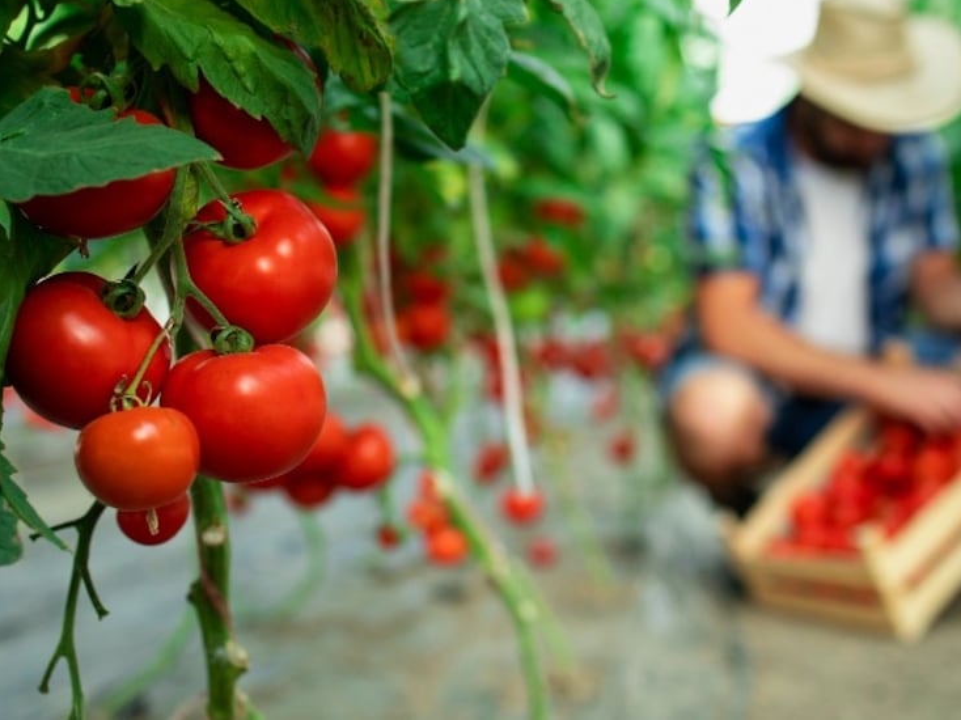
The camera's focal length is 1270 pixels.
- What's farther from the viewpoint: the straw hat or the wooden crate? Reply in plain English.
- That's the straw hat.
